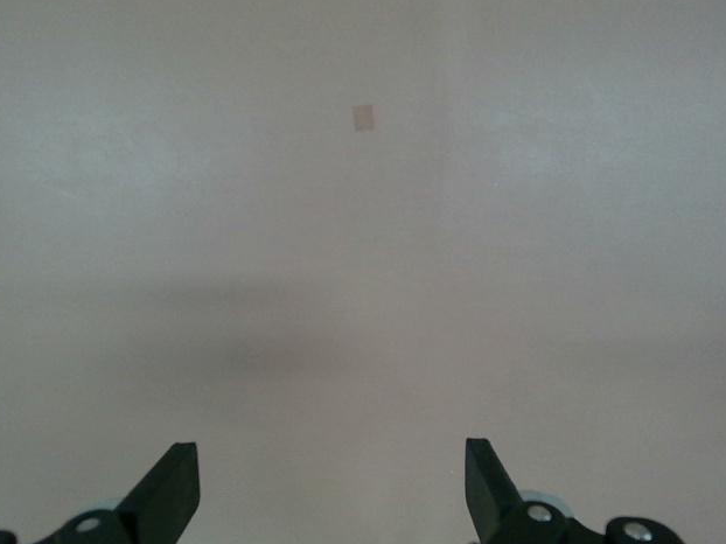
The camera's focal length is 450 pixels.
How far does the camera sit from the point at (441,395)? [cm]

57.8 centimetres.

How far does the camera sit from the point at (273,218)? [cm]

54.9 centimetres.

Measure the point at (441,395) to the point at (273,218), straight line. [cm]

30.6 centimetres.

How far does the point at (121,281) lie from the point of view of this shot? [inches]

22.3 inches.

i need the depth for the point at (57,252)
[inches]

22.2 inches.

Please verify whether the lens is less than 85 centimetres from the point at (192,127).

Yep.

